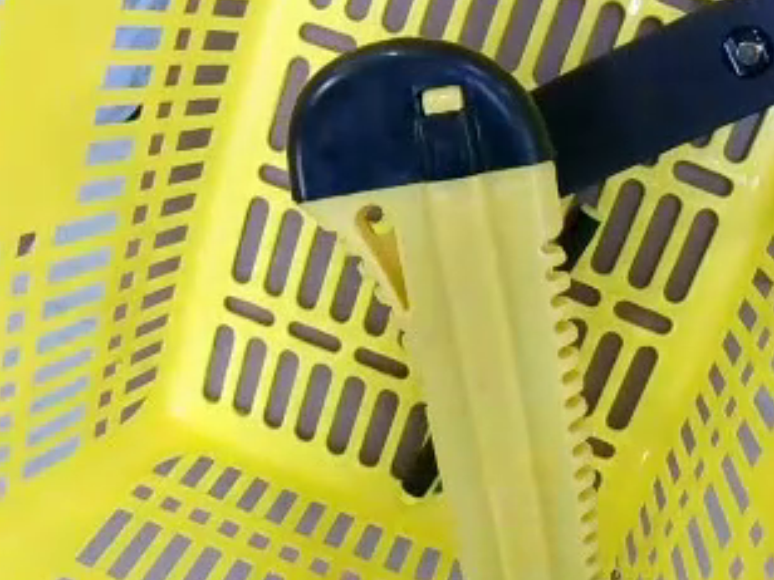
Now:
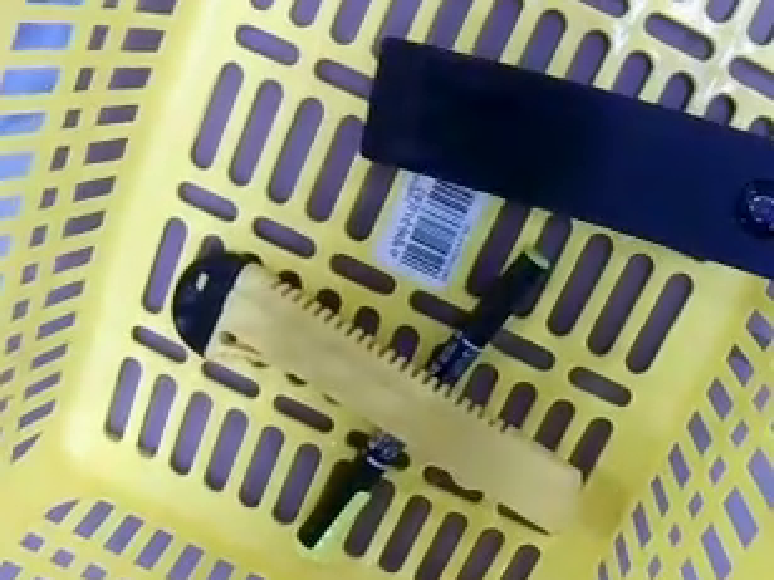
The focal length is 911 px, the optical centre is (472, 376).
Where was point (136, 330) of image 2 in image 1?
[228, 299]
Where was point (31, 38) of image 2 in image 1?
[127, 40]
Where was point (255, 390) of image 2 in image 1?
[336, 345]
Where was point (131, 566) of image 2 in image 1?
[233, 508]
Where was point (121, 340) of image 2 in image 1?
[215, 310]
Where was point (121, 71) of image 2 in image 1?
[204, 68]
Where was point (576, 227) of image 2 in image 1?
[610, 179]
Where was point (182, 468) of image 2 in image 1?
[274, 422]
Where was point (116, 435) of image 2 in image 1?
[214, 397]
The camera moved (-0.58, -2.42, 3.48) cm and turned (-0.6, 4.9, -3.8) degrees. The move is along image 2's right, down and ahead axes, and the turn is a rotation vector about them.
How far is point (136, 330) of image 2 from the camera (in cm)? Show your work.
In image 1: (228, 299)
Lens distortion: too large to triangulate
Estimated depth: about 29.6 cm
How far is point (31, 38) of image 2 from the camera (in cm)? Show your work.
In image 1: (127, 40)
Lens distortion: too large to triangulate
Estimated depth: about 19.0 cm
